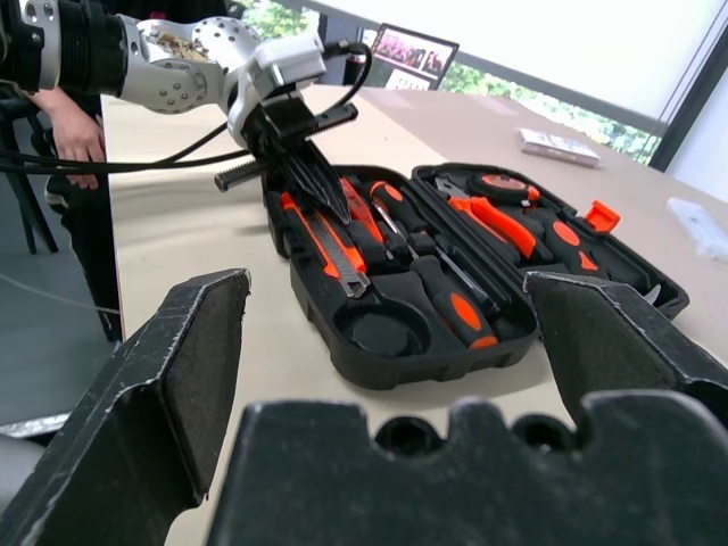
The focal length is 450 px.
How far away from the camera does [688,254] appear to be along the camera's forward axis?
48.7cm

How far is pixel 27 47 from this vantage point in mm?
282

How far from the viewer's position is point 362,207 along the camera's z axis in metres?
0.375

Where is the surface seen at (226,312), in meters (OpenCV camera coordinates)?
(-0.025, 0.008, 0.086)

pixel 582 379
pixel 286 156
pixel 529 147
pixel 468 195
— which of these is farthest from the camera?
pixel 529 147

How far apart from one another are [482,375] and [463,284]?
0.072 meters

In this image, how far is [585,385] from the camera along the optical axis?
0.078m

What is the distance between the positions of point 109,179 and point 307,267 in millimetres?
228

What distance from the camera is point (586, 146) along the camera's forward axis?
0.777m

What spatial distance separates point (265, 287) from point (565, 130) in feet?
2.477

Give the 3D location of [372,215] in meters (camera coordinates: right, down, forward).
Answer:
(0.012, -0.046, 0.379)

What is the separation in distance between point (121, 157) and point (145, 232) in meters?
0.136

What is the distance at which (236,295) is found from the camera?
0.307 ft

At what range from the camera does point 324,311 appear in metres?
0.268

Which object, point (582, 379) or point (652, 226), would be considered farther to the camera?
point (652, 226)

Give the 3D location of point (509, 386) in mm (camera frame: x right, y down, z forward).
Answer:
(93, 72, 275)

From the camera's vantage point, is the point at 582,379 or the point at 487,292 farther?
the point at 487,292

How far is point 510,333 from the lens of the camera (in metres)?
0.287

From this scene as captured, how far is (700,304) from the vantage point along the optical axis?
0.404 meters

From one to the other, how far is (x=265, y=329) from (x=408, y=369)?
9.5 centimetres

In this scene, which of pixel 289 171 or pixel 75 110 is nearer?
pixel 289 171

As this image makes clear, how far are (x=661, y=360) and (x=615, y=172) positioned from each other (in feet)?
2.431

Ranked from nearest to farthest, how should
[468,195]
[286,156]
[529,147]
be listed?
1. [286,156]
2. [468,195]
3. [529,147]
